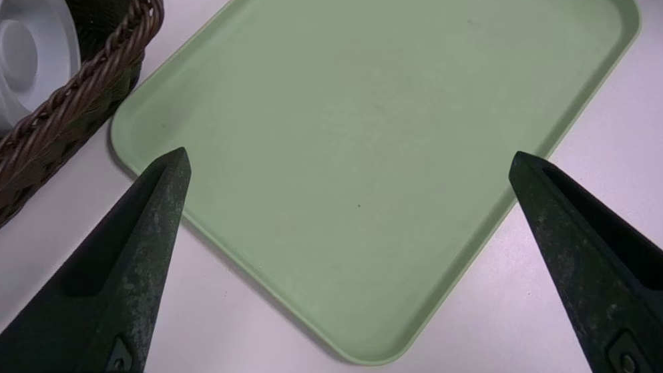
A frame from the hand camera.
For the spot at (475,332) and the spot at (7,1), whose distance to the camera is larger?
spot at (475,332)

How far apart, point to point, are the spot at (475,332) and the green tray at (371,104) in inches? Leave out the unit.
7.3

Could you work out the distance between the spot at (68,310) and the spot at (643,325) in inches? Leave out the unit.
3.8

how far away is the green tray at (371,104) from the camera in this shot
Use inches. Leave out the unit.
13.4

